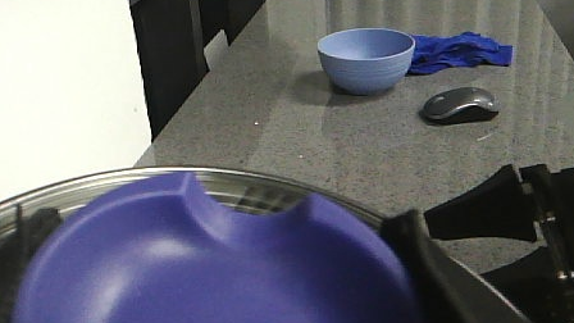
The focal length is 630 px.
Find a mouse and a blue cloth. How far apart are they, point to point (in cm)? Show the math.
Mouse: pixel (458, 104), depth ≈ 82.7 cm
Blue cloth: pixel (465, 50), depth ≈ 101.7 cm
Offset across the image ≈ 11.3 cm
Depth offset = 101.7 - 82.7 = 19.0 cm
Straight-line distance = √(offset across the image² + depth offset²) = √(11.3² + 19.0²) = 22.1 cm
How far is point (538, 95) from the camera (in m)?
0.886
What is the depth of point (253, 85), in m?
1.030
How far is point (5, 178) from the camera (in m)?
0.563
